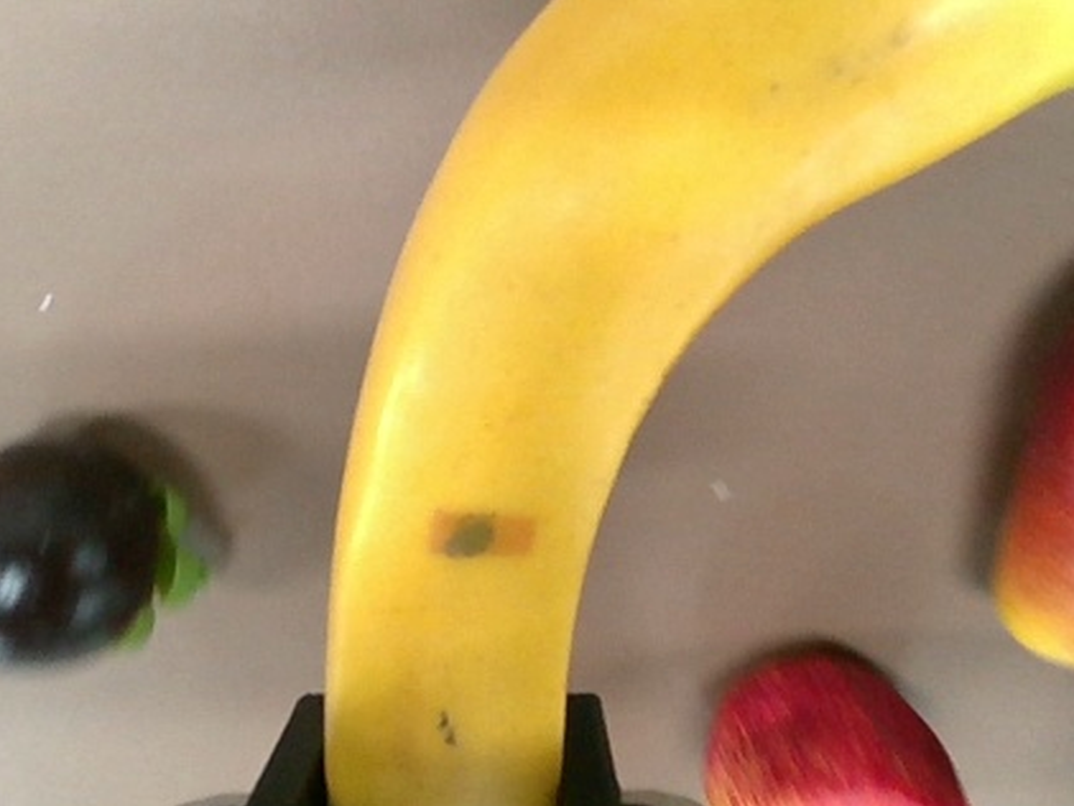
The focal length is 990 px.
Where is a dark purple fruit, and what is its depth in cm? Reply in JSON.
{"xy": [49, 542], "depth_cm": 24.5}
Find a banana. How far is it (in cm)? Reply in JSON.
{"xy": [838, 19], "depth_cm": 10.1}
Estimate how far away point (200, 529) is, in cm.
29.9
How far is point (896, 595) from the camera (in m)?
0.30
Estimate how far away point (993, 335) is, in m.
0.26
